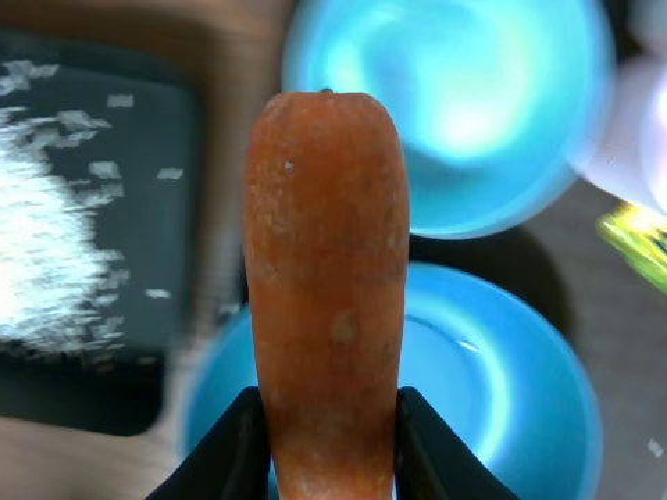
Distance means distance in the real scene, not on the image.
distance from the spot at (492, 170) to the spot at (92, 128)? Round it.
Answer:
8 inches
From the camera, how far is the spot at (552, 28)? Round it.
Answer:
8 inches
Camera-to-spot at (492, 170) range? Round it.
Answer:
8 inches
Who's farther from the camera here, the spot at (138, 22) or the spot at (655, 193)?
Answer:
the spot at (138, 22)
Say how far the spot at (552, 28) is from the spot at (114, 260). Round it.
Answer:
9 inches
